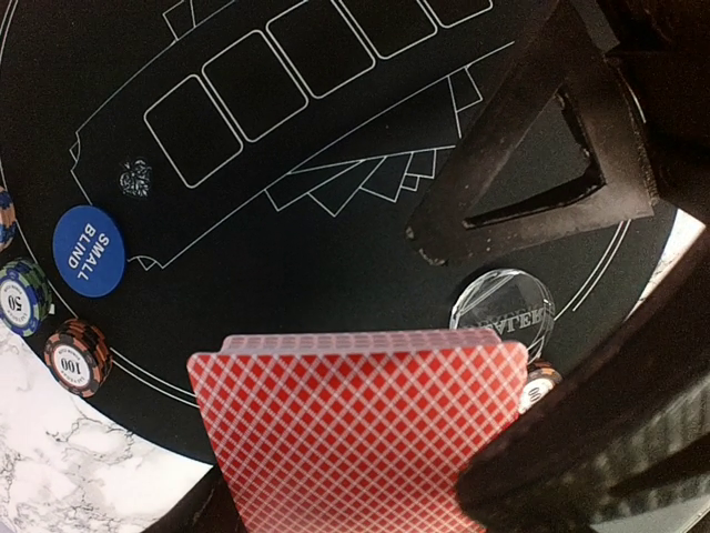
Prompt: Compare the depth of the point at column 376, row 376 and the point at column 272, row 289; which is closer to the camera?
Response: The point at column 376, row 376.

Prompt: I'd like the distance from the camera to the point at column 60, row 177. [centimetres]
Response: 14.7 centimeters.

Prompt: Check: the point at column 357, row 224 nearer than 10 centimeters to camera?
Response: No.

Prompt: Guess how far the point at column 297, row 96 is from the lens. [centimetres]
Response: 15.3 centimeters.

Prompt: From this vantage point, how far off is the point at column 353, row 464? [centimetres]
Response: 6.9 centimeters.

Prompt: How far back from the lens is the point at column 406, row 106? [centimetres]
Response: 15.9 centimeters.

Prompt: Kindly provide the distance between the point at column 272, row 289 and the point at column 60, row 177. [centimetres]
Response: 13.1 centimeters.

